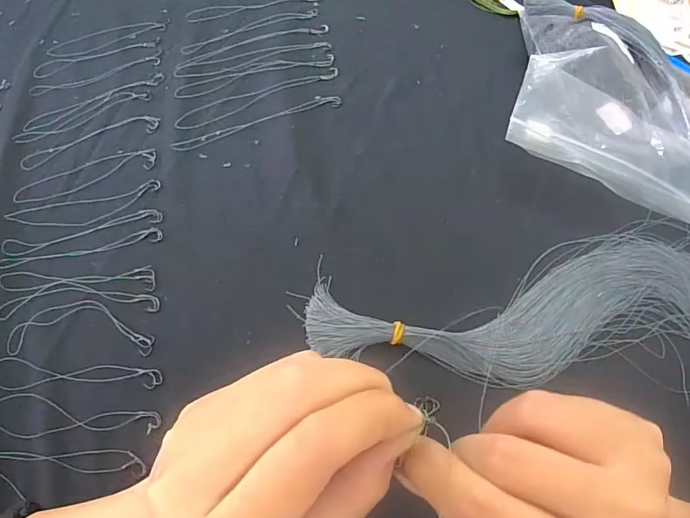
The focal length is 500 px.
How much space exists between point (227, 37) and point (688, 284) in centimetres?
42.7

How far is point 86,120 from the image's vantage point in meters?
0.365

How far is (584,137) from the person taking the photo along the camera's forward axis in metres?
0.326

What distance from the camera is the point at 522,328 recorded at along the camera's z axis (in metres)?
0.297

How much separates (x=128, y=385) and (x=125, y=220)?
115 millimetres

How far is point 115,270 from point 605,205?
351 mm

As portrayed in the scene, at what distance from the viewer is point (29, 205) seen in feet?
1.078

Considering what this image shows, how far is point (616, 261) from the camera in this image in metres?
0.318

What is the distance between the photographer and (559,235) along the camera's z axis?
328 mm

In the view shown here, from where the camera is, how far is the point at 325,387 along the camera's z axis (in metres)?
0.127

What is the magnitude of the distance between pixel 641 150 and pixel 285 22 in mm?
317

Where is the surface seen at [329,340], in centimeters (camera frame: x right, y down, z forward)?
(-0.9, 4.7, 29.0)

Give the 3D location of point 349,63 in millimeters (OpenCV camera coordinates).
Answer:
(2, -162, 394)

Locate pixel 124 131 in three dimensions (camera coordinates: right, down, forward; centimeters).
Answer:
(-17.3, -10.1, 35.9)

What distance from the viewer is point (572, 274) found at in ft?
1.029

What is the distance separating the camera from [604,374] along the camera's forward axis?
289mm

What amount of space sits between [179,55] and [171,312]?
236 millimetres
